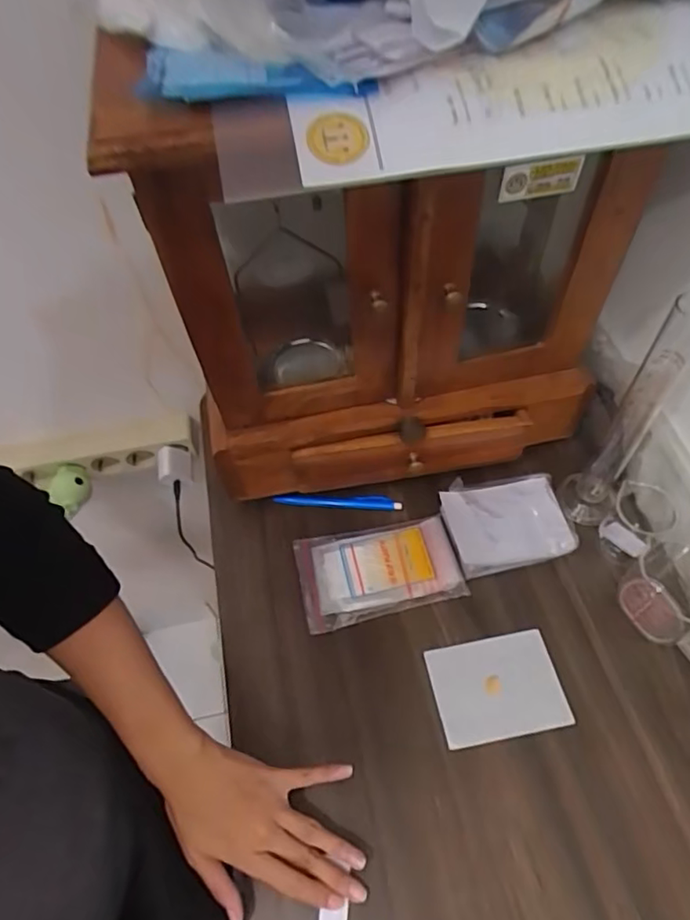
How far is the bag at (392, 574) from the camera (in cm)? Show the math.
Edge pixels: (300, 592), (454, 553)
True span parallel to the image plane: about 15.9 cm
Apparent span = sqrt((454 - 300)^2 + (592 - 553)^2) = 159 px
Focal length: about 570 px
Depth = focal length * true span / apparent span = 570 * 15.9 / 159 = 57.0 cm
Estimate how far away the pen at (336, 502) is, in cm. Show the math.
Edge pixels: (271, 499), (402, 504)
True span parallel to the image plane: about 14.3 cm
Apparent span = sqrt((402 - 271)^2 + (504 - 499)^2) = 131 px
Depth = focal length * true span / apparent span = 570 * 14.3 / 131 = 62.2 cm
